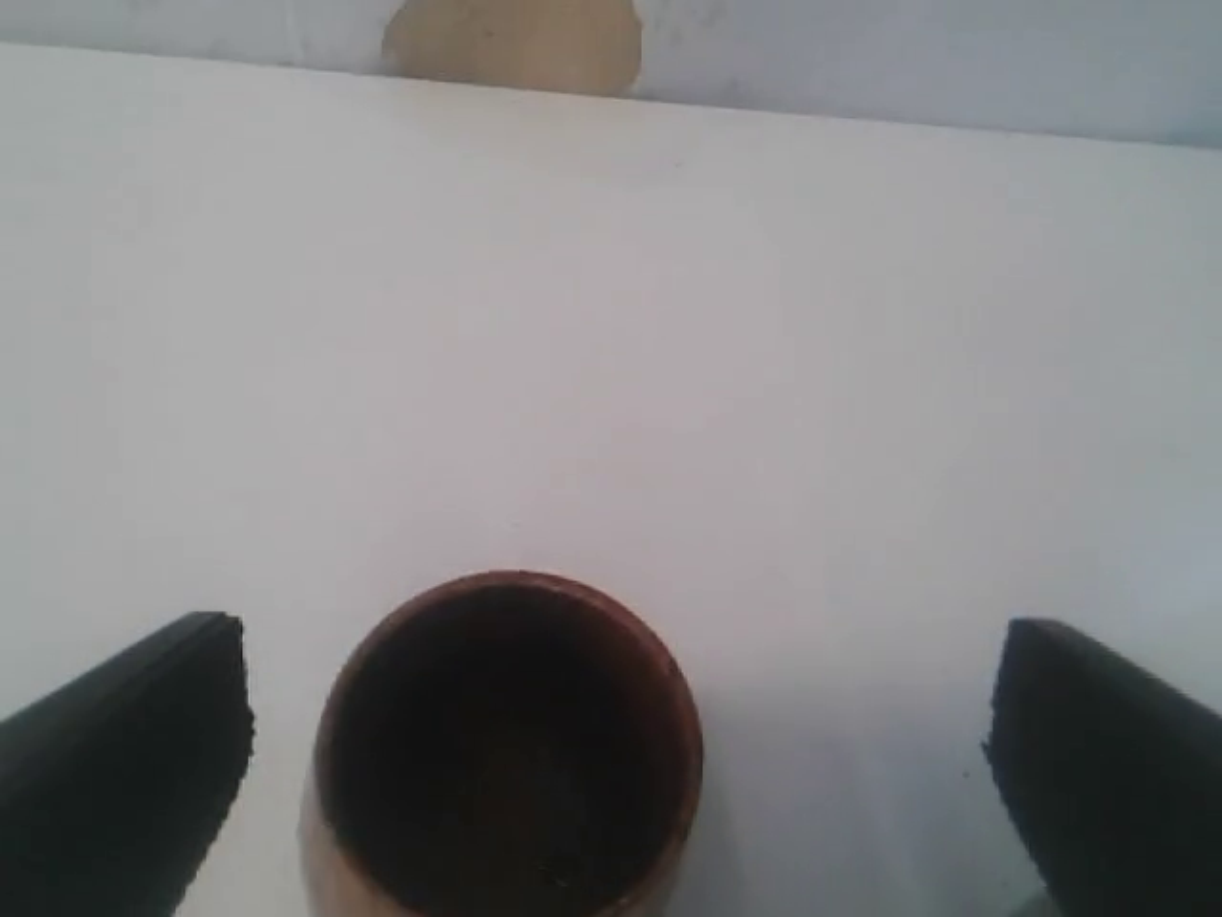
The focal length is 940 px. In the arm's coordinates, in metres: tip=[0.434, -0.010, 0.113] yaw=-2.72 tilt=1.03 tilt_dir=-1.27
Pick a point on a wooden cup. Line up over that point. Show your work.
Wooden cup: at (505, 767)
Where the gripper would land: (508, 881)
Gap right in the picture ≈ -0.002 m
Gap up in the picture ≈ 0.024 m
Picture right, in the arm's axes = (cos(yaw), sin(yaw)) = (cos(-2.72), sin(-2.72)) = (-0.912, -0.409)
Picture up, in the arm's axes = (-sin(yaw), cos(yaw)) = (0.409, -0.912)
Move = gap right × picture right + gap up × picture up = -0.002 × (-0.912, -0.409) + 0.024 × (0.409, -0.912) = (0.012, -0.021) m
Target = tip + move = (0.434, -0.010) + (0.012, -0.021) = (0.446, -0.031) m
Distance to move = √(0.012² + (-0.021)²) = 0.024 m
Lined up already (within 0.02 m)? 0.024 ≥ 0.02, so no
